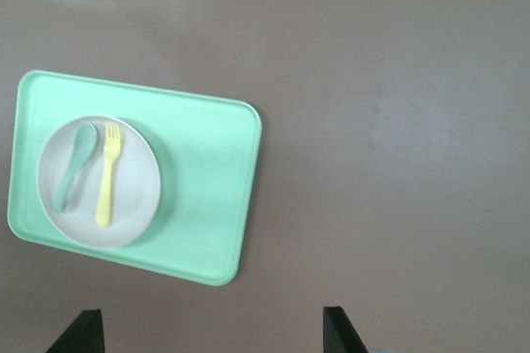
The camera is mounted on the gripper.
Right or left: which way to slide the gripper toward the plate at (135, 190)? left
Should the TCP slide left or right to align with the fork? left
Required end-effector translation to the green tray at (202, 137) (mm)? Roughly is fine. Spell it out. left: thirty-seven millimetres, up: seventy-three millimetres and forward: three hundred eighty-four millimetres
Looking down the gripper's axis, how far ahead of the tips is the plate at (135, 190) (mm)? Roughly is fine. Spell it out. four hundred one millimetres
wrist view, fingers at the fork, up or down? up
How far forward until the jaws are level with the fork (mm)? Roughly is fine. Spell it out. four hundred five millimetres
